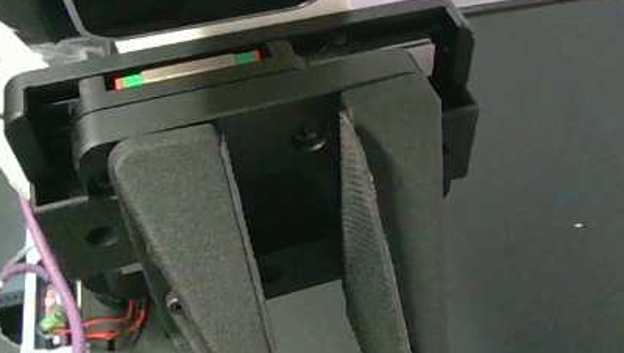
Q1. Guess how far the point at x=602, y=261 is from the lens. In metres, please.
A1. Depth: 0.522 m.

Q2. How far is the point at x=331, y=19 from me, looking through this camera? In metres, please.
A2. Its depth is about 0.155 m.

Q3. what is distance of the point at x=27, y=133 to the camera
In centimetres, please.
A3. Estimated at 14.1 cm.

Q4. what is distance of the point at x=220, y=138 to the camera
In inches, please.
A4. 5.3 in, roughly.

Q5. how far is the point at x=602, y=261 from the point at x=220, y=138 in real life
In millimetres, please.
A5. It's about 470 mm.

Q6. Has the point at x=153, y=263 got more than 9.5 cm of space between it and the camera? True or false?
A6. true

